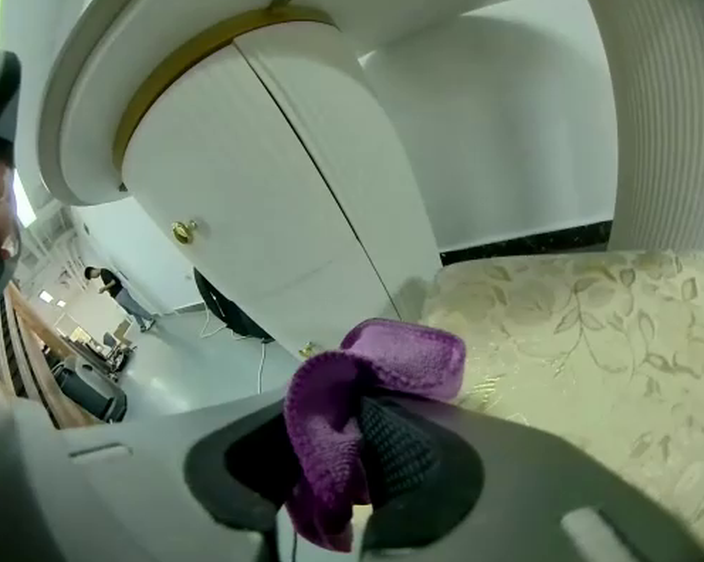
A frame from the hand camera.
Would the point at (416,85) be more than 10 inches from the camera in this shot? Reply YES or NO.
YES

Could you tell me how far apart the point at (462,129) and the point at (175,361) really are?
around 92.0 inches

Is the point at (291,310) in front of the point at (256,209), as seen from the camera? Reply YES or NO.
NO

